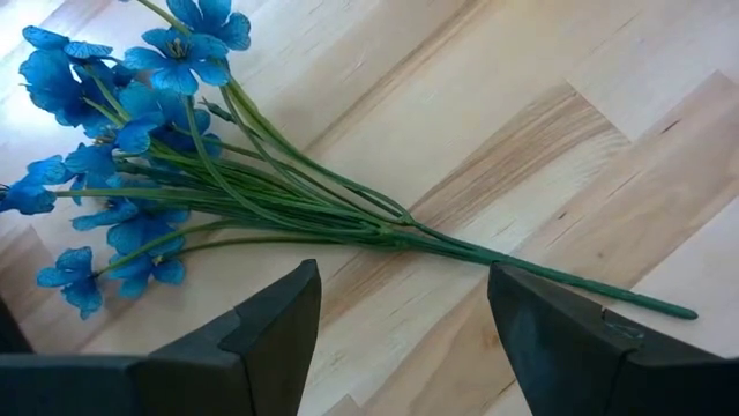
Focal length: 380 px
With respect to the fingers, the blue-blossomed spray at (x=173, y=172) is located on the left.
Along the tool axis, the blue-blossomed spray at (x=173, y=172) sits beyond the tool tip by 72 mm.
